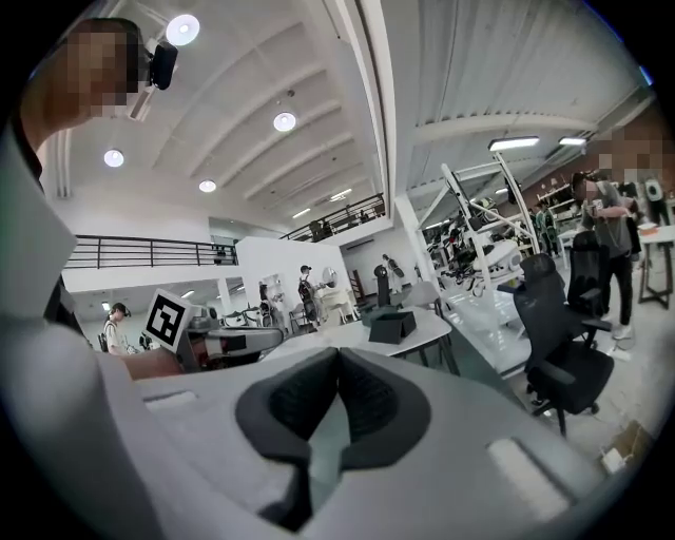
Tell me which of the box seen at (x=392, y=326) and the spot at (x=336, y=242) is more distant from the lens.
The spot at (x=336, y=242)

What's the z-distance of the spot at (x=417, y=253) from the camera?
3.01 m

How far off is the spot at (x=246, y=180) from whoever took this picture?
6.14 m

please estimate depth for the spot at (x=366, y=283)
6.06 m

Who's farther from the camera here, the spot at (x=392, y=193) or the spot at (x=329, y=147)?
The spot at (x=329, y=147)

